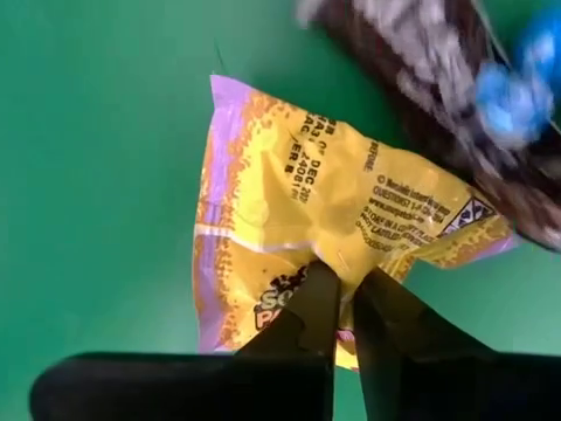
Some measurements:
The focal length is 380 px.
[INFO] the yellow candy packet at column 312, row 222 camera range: 9.0 cm
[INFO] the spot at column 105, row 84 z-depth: 9.1 cm
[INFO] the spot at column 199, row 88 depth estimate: 8.9 cm
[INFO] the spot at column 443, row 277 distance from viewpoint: 9.9 cm
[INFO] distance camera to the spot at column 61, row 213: 10.4 cm
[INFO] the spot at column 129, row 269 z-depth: 10.8 cm
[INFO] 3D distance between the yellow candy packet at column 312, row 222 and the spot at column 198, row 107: 3.8 cm
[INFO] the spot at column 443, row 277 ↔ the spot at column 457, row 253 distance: 1.1 cm
